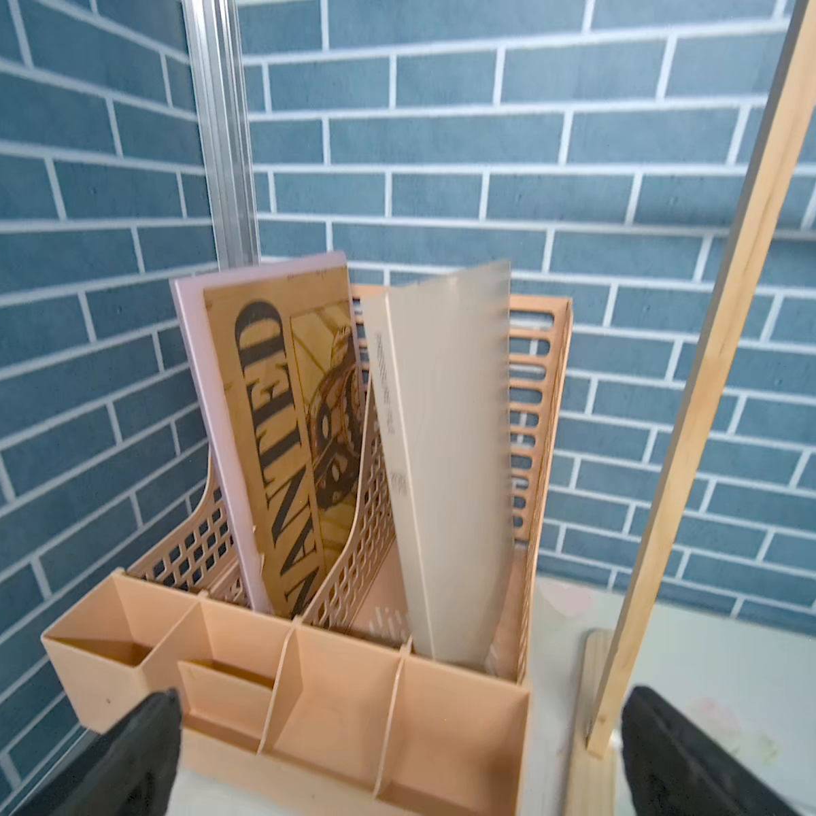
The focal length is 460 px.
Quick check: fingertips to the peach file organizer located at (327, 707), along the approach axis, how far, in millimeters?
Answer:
154 millimeters.
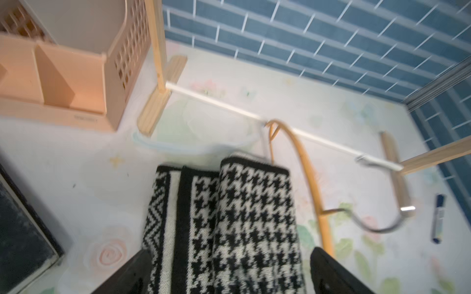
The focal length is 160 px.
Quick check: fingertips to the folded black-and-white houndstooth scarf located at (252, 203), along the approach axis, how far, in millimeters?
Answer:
134 millimeters.
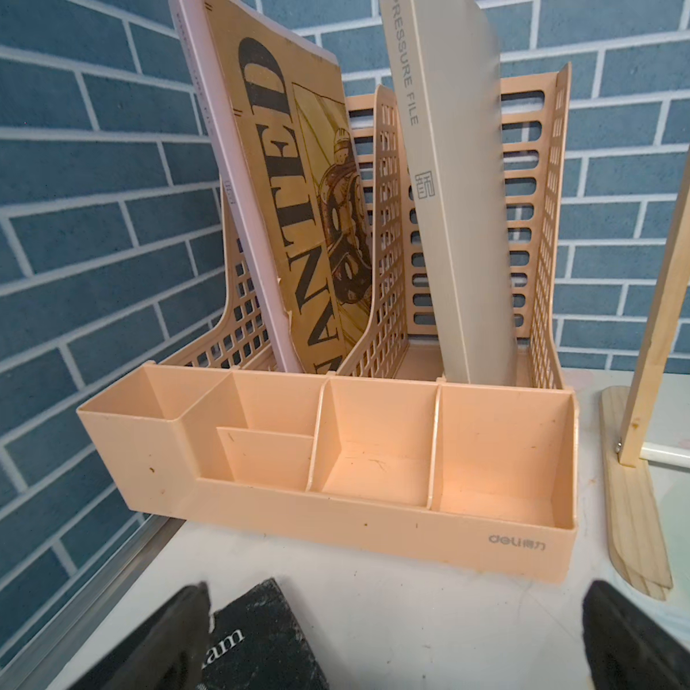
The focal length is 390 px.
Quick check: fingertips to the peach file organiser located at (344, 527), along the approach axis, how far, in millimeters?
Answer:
117 millimeters.
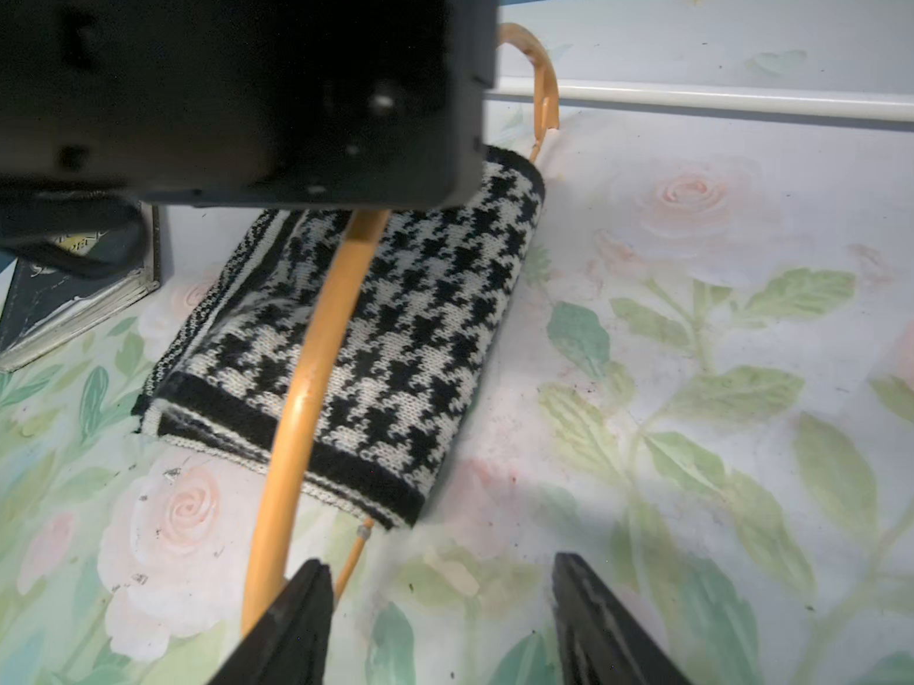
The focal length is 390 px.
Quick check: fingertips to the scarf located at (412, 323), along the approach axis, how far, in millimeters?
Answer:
128 millimeters.
